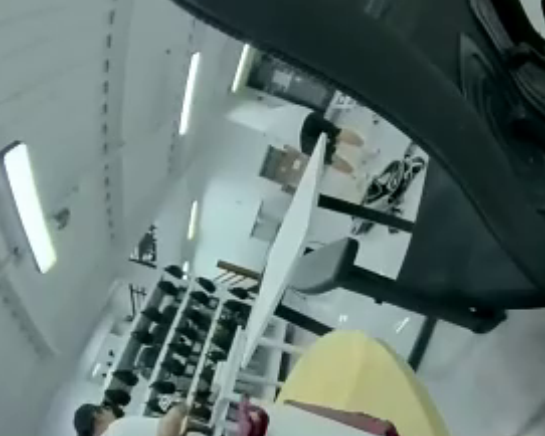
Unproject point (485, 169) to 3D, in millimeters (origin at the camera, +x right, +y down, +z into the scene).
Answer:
(198, -57, 258)

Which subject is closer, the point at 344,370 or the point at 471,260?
the point at 344,370

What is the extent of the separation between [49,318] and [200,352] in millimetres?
1879

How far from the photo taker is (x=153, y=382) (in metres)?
2.74

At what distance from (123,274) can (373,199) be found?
3617 millimetres

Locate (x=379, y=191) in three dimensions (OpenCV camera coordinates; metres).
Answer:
(0.790, -0.221, 2.271)

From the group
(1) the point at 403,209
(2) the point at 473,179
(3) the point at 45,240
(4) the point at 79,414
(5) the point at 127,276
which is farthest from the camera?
(5) the point at 127,276

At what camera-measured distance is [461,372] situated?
89.0 centimetres

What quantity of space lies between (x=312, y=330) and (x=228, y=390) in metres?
1.10

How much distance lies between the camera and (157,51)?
3.82 meters

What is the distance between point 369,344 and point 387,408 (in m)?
0.08

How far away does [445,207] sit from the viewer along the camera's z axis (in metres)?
0.67

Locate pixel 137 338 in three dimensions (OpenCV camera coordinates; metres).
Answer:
(-1.513, 1.230, 3.100)

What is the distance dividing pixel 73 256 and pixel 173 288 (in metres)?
1.30

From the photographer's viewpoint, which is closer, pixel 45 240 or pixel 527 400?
pixel 527 400

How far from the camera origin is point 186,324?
11.164 ft

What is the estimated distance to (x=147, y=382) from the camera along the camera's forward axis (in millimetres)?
2771

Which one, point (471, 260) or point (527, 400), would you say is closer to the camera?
point (471, 260)

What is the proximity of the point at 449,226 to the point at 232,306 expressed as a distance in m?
3.43

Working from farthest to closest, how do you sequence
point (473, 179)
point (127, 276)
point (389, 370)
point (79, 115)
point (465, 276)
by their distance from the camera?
point (127, 276) → point (79, 115) → point (465, 276) → point (473, 179) → point (389, 370)

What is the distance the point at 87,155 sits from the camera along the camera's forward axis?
10.835ft

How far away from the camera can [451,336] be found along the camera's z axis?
1.04 metres

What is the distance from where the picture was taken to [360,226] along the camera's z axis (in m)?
2.68
